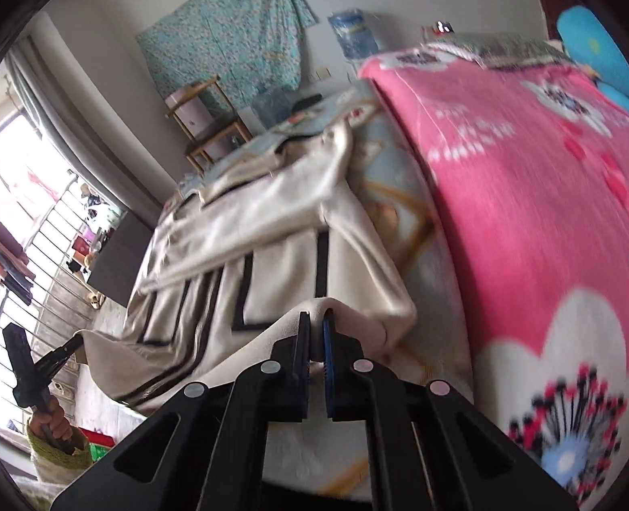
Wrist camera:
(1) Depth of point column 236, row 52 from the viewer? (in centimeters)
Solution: 135.7
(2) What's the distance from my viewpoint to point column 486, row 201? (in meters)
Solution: 0.207
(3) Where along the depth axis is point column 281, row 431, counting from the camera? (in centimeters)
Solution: 19.1
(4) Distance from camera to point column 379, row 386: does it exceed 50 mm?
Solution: yes
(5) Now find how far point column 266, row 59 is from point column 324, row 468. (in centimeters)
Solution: 215.6
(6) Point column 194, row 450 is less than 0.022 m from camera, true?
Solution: no
